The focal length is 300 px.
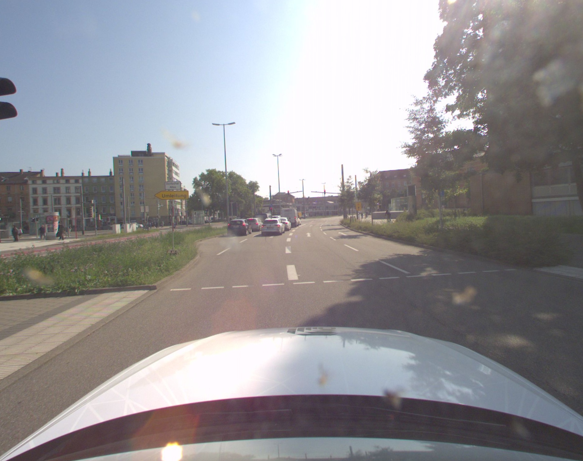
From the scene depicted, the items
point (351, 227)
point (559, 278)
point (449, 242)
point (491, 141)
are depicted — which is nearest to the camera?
point (559, 278)

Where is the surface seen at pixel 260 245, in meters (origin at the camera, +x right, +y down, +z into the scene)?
(-1.66, 0.79, 16.60)

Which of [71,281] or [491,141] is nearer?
[71,281]

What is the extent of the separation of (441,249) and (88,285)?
450 inches

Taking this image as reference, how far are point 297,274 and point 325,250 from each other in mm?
5409

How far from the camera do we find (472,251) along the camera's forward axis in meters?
9.85

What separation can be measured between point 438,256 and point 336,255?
3.65 m

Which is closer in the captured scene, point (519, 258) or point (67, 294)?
point (67, 294)

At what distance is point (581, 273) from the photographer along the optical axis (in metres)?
6.46

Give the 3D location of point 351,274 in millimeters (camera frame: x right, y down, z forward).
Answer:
(1539, 1104, 7509)

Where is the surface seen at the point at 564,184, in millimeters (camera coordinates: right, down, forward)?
(23382, -3832, 23980)

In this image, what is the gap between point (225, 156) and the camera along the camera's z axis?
33.8m

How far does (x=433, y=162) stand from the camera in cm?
1219

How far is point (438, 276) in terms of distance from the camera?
708cm

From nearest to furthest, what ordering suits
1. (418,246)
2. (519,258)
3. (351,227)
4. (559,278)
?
1. (559,278)
2. (519,258)
3. (418,246)
4. (351,227)

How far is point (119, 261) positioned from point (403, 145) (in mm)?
11964

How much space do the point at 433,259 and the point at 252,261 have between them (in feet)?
20.0

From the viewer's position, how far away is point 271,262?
33.1ft

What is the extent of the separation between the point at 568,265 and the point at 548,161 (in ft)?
45.4

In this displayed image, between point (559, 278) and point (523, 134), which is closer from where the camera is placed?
point (559, 278)

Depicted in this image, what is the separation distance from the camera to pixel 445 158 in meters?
12.9

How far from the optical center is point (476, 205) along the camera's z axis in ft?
104

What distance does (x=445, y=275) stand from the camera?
7104 millimetres
